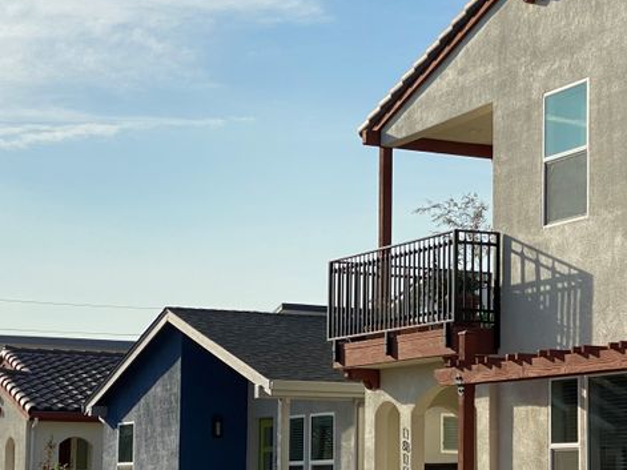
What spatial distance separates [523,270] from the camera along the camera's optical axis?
1785 cm

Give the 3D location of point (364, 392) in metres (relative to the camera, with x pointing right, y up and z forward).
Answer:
(0.78, -2.43, 22.89)

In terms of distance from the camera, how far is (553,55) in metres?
17.7

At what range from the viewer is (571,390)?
54.7 feet

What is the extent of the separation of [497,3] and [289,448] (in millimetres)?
8886

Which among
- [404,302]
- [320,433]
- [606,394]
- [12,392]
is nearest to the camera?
[606,394]

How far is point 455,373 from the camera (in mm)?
17606

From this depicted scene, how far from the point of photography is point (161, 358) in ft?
90.8

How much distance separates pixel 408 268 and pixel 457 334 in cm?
158

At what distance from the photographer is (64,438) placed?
104ft

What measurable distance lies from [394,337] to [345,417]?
410cm

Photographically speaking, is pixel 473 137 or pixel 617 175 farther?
pixel 473 137

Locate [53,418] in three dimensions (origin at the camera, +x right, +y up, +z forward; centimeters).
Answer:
(-547, -388, 3154)

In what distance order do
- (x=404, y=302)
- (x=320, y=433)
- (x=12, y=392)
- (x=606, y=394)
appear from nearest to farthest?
(x=606, y=394)
(x=404, y=302)
(x=320, y=433)
(x=12, y=392)

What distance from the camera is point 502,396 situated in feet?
58.7

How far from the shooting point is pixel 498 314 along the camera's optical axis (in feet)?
60.0

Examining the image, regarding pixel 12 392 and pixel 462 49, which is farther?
pixel 12 392

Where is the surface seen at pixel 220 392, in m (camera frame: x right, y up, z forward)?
(-1.68, -2.83, 26.80)

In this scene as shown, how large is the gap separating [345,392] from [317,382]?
476 mm

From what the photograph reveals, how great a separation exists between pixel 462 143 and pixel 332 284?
112 inches

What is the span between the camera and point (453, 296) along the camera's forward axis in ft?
59.8

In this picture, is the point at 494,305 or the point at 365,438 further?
the point at 365,438

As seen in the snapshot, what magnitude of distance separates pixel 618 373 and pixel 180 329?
11898 mm
